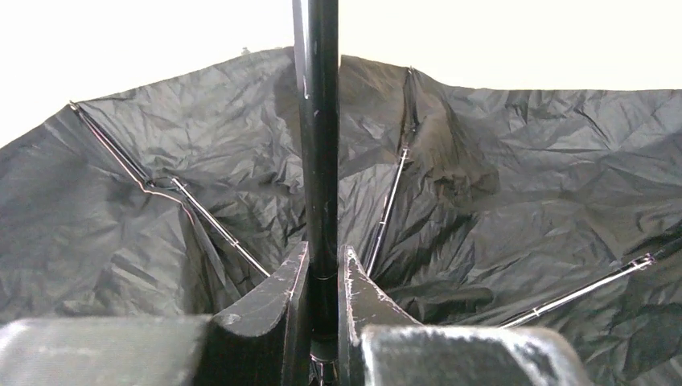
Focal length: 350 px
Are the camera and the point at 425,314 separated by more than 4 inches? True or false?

True

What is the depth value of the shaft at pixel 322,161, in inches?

From the viewpoint of this photo, the shaft at pixel 322,161 is 3.1 inches away.

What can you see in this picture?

My gripper's jaws are around a black pole, with wrinkled black fabric and thin metal ribs behind it, like an open umbrella, against a pale background.

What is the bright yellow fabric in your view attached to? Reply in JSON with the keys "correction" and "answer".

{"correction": "The fabric is black, not bright yellow.", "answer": "It is attached to thin metal ribs."}

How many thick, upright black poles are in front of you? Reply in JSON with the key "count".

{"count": 1}

